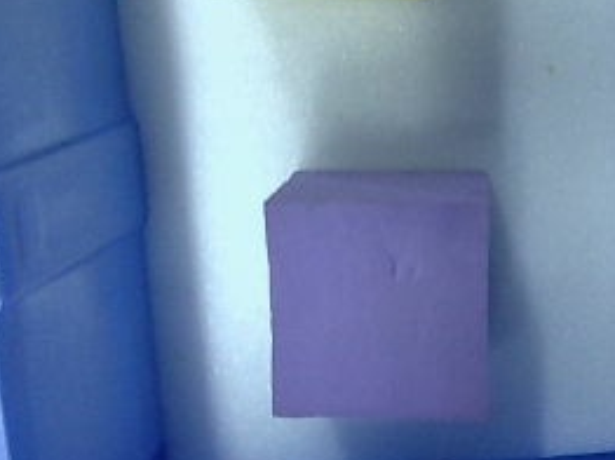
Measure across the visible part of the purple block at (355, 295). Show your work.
Actual size ≈ 5.7 cm
Endpoints: (272, 294), (490, 297)
Apparent size = √((490 - 272)² + (297 - 294)²) = 218 px
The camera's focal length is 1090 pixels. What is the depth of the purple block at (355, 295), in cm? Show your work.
Distance = focal length × actual size / apparent size = 1090 × 5.7 / 218 = 28.5 cm
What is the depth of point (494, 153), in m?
0.346
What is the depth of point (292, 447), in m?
0.356
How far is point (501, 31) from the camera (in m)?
0.341
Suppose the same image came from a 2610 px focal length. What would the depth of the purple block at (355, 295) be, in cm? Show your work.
Distance = focal length × actual size / apparent size = 2610 × 5.7 / 218 = 68.2 cm
